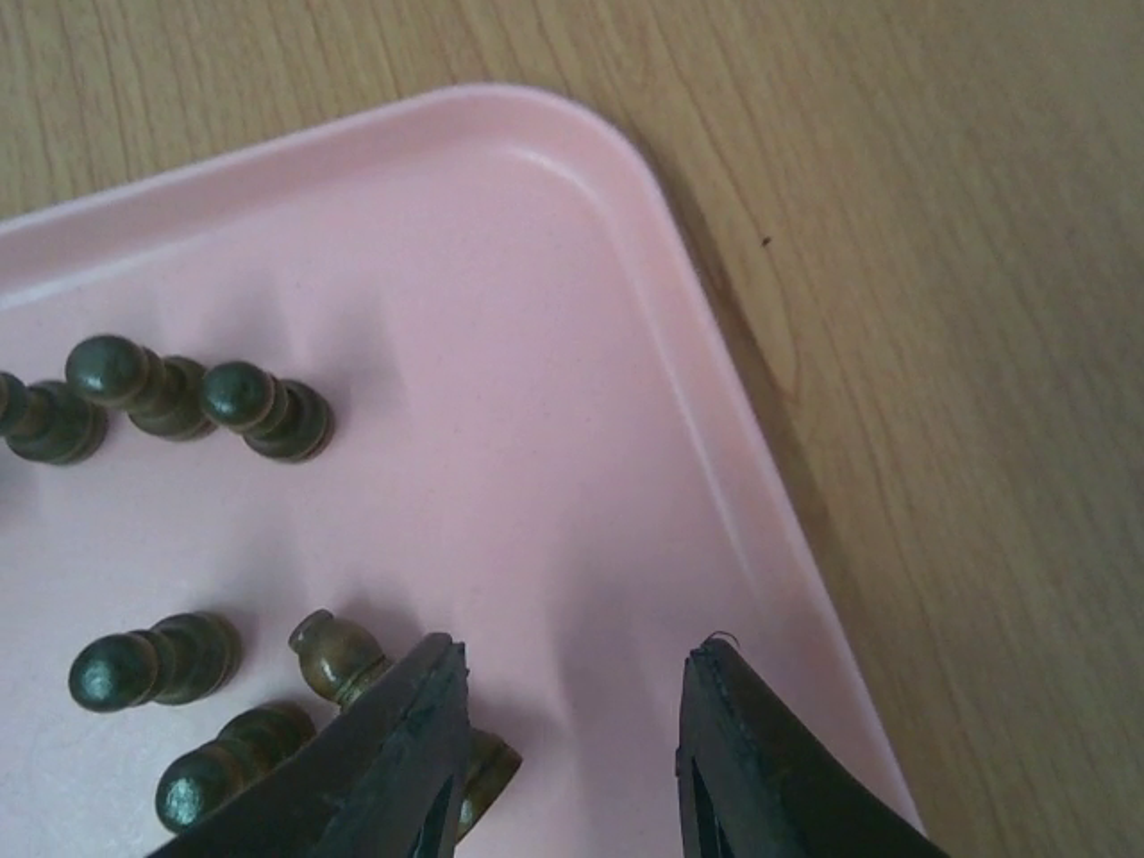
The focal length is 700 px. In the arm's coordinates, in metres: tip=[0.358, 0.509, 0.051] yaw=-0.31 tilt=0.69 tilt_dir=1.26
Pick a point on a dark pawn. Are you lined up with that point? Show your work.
Dark pawn: pixel (172, 662)
Spot straight below the gripper: (581, 659)
Offset right in the picture ≈ -0.063 m
Offset up in the picture ≈ 0.000 m
Picture right, in the arm's axes = (cos(yaw), sin(yaw)) = (cos(-0.31), sin(-0.31)) = (0.952, -0.305)
Picture up, in the arm's axes = (-sin(yaw), cos(yaw)) = (0.305, 0.952)
Move = offset right × picture right + offset up × picture up = -0.063 × (0.952, -0.305) + 0.000 × (0.305, 0.952) = (-0.060, 0.019) m
Target = tip + move = (0.358, 0.509) + (-0.060, 0.019) = (0.298, 0.528) m
Distance to move = √((-0.060)² + 0.019²) = 0.063 m
Lined up (within 0.02 m)? 0.063 ≥ 0.02, so no
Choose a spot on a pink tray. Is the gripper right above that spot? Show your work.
Pink tray: pixel (546, 483)
Spot straight below the gripper: (581, 659)
Offset right in the picture ≈ -0.007 m
Offset up in the picture ≈ 0.031 m
Picture right, in the arm's axes = (cos(yaw), sin(yaw)) = (cos(-0.31), sin(-0.31)) = (0.952, -0.305)
Picture up, in the arm's axes = (-sin(yaw), cos(yaw)) = (0.305, 0.952)
Move = offset right × picture right + offset up × picture up = -0.007 × (0.952, -0.305) + 0.031 × (0.305, 0.952) = (0.003, 0.032) m
Target = tip + move = (0.358, 0.509) + (0.003, 0.032) = (0.361, 0.541) m
Distance to move = √(0.003² + 0.032²) = 0.032 m
Lined up (within 0.02 m)? 0.032 ≥ 0.02, so no
